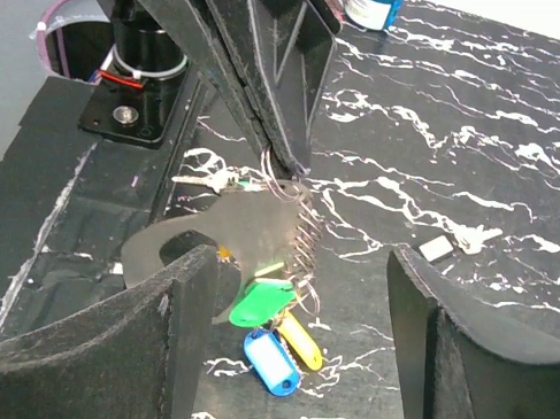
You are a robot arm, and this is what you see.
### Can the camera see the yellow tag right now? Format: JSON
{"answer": true}

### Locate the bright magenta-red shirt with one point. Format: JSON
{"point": null}

